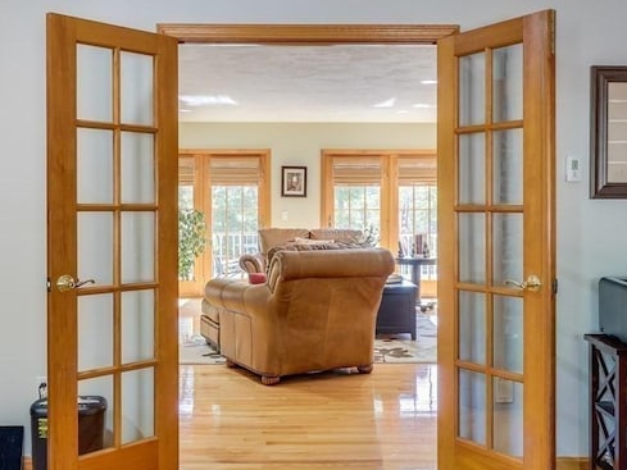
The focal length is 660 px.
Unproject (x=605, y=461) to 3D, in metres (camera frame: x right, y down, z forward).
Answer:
(1.29, 1.00, 2.92)

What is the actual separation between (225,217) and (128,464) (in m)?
7.13

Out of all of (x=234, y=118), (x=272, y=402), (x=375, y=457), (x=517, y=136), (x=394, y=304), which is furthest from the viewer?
(x=234, y=118)

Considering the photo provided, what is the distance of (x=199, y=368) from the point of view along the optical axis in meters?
5.30

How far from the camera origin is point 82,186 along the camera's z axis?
110 inches

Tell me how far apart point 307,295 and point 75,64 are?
2.39 metres

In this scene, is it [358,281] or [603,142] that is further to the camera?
[358,281]

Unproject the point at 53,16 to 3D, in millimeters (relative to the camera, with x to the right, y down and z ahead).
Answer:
(-1015, -855, 2592)

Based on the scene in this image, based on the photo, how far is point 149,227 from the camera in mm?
2969

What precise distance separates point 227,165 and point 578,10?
7.16 m

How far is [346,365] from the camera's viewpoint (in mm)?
5039

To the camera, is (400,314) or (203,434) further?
(400,314)

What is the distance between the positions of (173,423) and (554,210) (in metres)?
1.89

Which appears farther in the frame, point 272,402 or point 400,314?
point 400,314

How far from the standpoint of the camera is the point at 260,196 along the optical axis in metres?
9.78

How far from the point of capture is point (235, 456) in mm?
3354

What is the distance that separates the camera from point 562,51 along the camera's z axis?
3.09 metres

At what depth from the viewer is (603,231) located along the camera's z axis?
3.09m

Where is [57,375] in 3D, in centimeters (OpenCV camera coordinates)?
(-102, 56, 261)

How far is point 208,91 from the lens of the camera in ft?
23.6

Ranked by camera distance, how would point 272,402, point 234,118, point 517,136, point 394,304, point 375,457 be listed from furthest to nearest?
point 234,118
point 394,304
point 272,402
point 375,457
point 517,136

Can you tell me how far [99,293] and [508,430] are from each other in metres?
1.83

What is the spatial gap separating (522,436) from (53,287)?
200 cm
